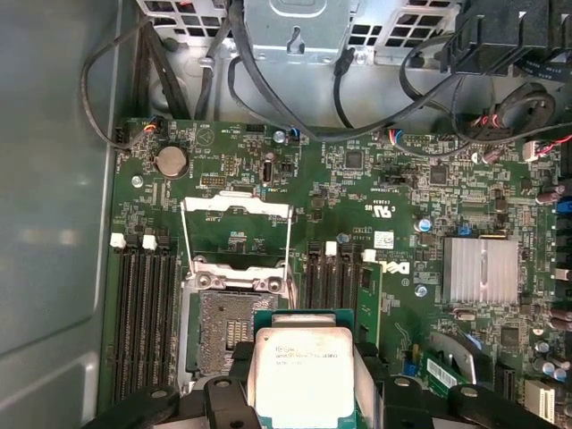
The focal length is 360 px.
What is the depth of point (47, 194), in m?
0.18
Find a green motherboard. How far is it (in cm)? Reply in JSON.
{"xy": [380, 206], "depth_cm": 24.0}
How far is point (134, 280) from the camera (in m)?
0.23
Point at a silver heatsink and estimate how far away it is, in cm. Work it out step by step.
Position in the image: (479, 265)
Endpoints: (443, 269), (517, 272)
Apparent size = √((517 − 443)² + (272 − 269)²) = 74 px
True size ≈ 4.6 cm
Depth = focal length × true size / apparent size = 360 × 4.6 / 74 = 22.4 cm
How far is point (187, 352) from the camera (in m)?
0.23
